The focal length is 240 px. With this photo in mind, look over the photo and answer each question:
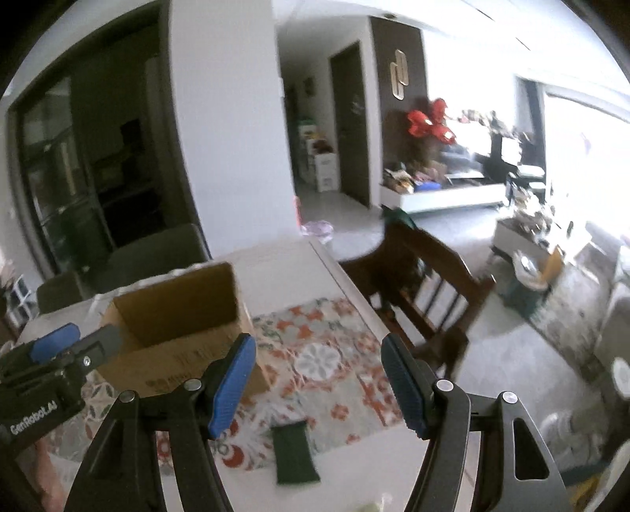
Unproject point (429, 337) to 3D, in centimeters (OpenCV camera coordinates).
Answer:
(25.5, 15.3, 50.5)

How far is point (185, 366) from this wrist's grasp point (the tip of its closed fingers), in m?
0.211

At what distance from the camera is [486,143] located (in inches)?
95.30

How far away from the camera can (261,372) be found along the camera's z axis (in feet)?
0.982

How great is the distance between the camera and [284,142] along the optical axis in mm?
1238

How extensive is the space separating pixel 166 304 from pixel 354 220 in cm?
245.5

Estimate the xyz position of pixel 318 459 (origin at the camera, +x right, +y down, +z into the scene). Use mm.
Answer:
(-1, 235, 237)

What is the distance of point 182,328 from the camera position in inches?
14.71

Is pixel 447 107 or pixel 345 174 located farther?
pixel 345 174

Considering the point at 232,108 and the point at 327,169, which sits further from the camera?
the point at 327,169

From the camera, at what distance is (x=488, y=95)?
80.34 inches

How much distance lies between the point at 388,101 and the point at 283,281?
2310 millimetres

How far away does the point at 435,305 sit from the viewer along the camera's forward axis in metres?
1.415

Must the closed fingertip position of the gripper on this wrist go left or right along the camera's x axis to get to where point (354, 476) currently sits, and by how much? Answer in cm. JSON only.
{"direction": "right", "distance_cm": 4.2}

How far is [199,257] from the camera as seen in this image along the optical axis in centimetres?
68.8

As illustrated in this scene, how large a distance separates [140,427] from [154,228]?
1771mm

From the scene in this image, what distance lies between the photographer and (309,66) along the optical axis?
114.45 inches

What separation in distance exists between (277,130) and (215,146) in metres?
0.352

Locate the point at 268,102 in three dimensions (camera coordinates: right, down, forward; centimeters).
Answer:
(-27.7, -92.6, 108.0)

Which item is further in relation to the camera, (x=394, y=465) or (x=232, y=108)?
(x=232, y=108)

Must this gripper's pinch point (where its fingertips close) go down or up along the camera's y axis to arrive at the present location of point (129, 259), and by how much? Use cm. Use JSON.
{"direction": "up", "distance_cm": 7.4}

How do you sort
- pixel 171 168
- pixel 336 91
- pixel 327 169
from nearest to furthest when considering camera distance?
pixel 171 168 < pixel 336 91 < pixel 327 169

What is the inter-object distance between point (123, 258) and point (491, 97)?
13.610ft

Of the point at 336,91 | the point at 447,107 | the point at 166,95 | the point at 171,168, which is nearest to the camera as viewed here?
the point at 166,95

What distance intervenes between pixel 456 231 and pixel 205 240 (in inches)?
89.12

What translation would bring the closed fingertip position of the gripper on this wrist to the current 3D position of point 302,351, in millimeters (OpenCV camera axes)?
(-27, 96, 259)

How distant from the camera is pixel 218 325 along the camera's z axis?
1.317 feet
